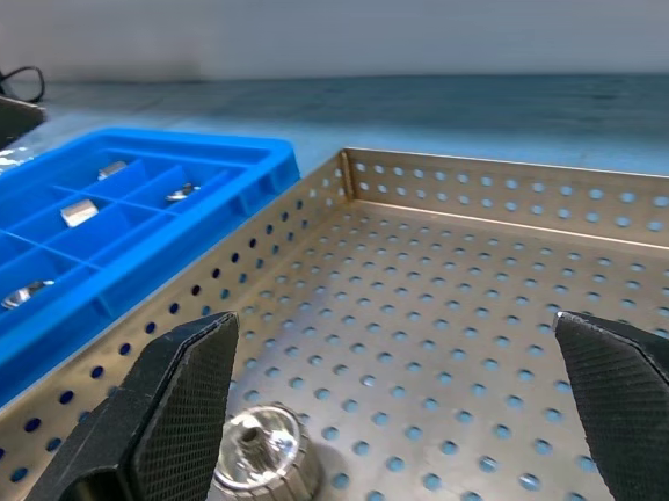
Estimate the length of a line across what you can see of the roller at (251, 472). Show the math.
Actual span ≈ 3.4 cm
Endpoints: (219, 490), (310, 441)
Apparent span = √((310 − 219)² + (490 − 441)²) = 103 px
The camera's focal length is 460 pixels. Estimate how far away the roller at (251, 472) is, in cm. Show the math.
Distance = focal length × actual span ÷ apparent span = 460 × 3.4 ÷ 103 = 15.2 cm
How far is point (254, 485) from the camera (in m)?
0.153
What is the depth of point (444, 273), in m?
0.248
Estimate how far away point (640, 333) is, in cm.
7.8
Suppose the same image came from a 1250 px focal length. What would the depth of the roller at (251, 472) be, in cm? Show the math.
Distance = focal length × actual span ÷ apparent span = 1250 × 3.4 ÷ 103 = 41.3 cm
